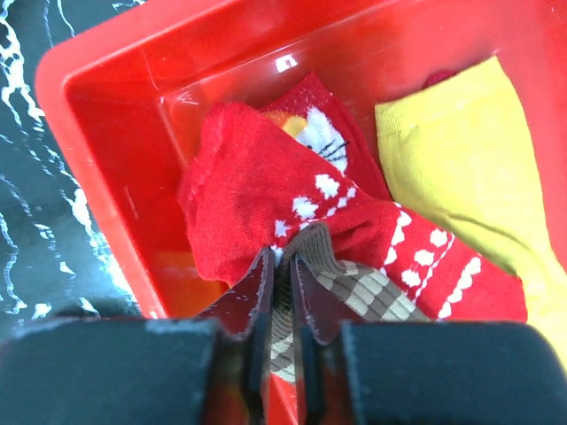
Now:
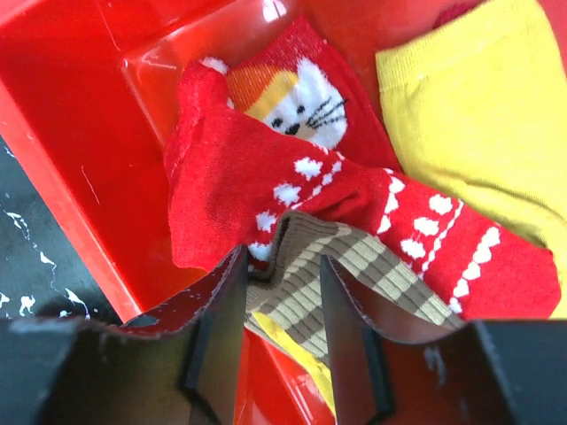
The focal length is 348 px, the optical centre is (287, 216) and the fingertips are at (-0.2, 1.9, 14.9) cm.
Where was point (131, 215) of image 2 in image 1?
[160, 230]
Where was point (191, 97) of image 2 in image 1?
[215, 129]
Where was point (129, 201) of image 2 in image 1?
[159, 218]
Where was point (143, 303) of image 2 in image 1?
[168, 310]
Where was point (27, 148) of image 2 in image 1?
[85, 169]
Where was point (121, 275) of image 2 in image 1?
[152, 282]
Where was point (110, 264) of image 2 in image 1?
[143, 271]
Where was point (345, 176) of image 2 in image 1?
[358, 203]
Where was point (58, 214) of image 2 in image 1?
[102, 225]
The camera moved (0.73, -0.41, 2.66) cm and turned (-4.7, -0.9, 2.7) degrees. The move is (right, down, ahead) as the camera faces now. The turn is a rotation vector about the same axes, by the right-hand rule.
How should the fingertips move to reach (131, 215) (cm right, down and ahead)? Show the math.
In image 1: (160, 230)
Lens distortion: small
Corrected for the turn = (160, 230) rotated by (4.7, 0.9, -2.7) degrees = (166, 207)
Disparity in x = 166 - 131 = 35 px
Pixels from centre = 166 - 287 = -121 px
Depth = (focal length * move right - pixels from centre * move ahead) / disparity = (348 * 0.73 - (-121) * 2.66) / 35 = (254.04 - (-321.86)) / 35 = 575.9 / 35 = 16.5 cm
Right of the camera = (x - centre x) * depth / focal length = (131 - 287) * 16.5 / 348 = -7.4 cm
Down from the camera = (y - centre y) * depth / focal length = (215 - 216) * 16.5 / 348 = 0.0 cm
Offset = (right, down, depth) - fingertips = (-7.4, 0.0, 16.5) - (-0.2, 1.9, 14.9) = (-7.2, -1.9, 1.6) cm
If I closed now, would that point be between the fingertips? no
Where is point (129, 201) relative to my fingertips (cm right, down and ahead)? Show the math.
In image 1: (159, 218)
Lens distortion: small
Corrected for the turn = (159, 218) rotated by (4.7, 0.9, -2.7) degrees = (164, 195)
Disparity in x = 164 - 129 = 35 px
Pixels from centre = 164 - 287 = -123 px
Depth = (focal length * move right - pixels from centre * move ahead) / disparity = (348 * 0.73 - (-123) * 2.66) / 35 = (254.04 - (-327.18)) / 35 = 581.22 / 35 = 16.6 cm
Right of the camera = (x - centre x) * depth / focal length = (129 - 287) * 16.6 / 348 = -7.5 cm
Down from the camera = (y - centre y) * depth / focal length = (201 - 216) * 16.6 / 348 = -0.7 cm
Offset = (right, down, depth) - fingertips = (-7.5, -0.7, 16.6) - (-0.2, 1.9, 14.9) = (-7.3, -2.6, 1.7) cm
If I closed now, would that point be between the fingertips? no
